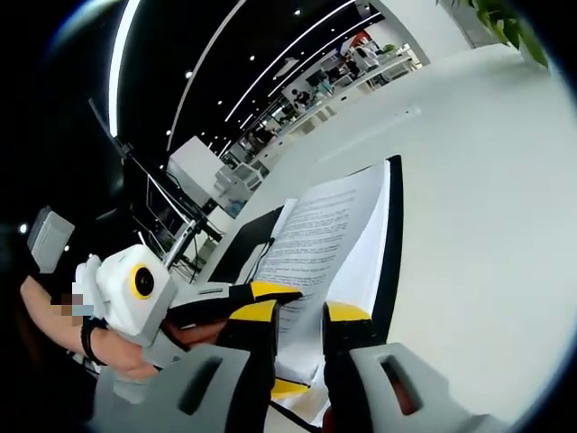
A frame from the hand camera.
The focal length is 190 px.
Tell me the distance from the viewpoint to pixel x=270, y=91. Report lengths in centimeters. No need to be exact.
487 cm
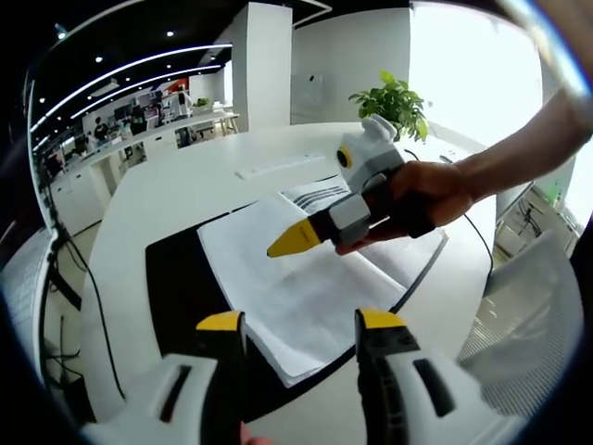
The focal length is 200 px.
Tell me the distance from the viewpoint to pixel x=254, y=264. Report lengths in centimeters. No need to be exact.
26 cm
